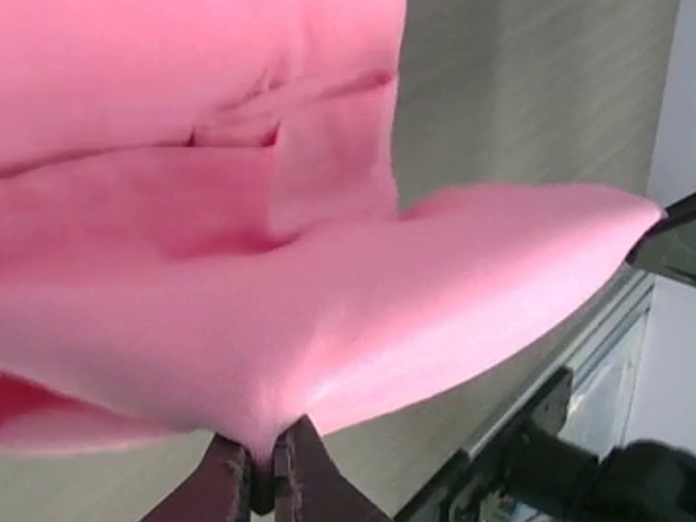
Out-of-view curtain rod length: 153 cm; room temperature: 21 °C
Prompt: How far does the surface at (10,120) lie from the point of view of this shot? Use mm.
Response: 218 mm

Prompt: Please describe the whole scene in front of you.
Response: A piece of pink fabric with some folds and creases lies over a greyish surface. Dark gripper jaws pinch it at the bottom of the view, and another dark gripper tip meets its corner on the right. Black mechanical parts and a pale background are visible toward the lower right.

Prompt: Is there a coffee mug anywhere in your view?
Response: No, I don't see a coffee mug.

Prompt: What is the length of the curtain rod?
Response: 153 cm

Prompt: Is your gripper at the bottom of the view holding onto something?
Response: Yes, it is.

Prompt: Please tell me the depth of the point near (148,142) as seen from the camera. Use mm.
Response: 258 mm

